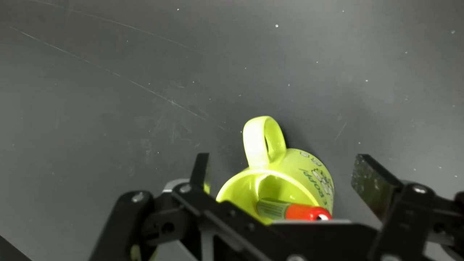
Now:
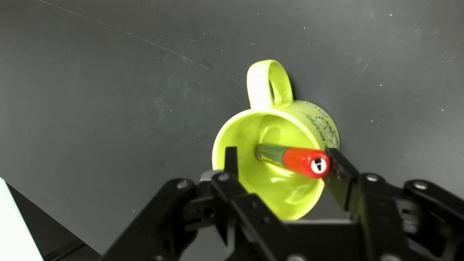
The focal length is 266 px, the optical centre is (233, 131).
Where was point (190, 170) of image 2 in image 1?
hidden
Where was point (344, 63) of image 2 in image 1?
[326, 121]
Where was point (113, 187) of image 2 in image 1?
[93, 226]
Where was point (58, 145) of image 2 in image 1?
[36, 180]
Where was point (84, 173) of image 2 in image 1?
[63, 209]
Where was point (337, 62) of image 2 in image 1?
[319, 118]
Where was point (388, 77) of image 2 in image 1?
[366, 135]
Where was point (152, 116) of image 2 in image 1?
[138, 156]
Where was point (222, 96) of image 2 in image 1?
[209, 142]
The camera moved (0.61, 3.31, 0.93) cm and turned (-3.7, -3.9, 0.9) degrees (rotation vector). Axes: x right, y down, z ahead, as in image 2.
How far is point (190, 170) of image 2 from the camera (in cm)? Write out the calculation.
In image 1: hidden, so can't triangulate
Depth ~ 34.6 cm
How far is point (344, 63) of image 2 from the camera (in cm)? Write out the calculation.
In image 1: (326, 121)
Lens distortion: small
Without the rotation = (326, 121) rotated by (3.7, 3.9, -0.9) degrees = (347, 102)
Shift in y = 102 - 63 = 39 px
Pixels from centre = 102 - 131 = -29 px
Depth = (focal length * move down - pixels from centre * move ahead) / shift = (266 * 3.31 - (-29) * 0.93) / 39 = (880.46 - (-26.97)) / 39 = 907.43 / 39 = 23.3 cm
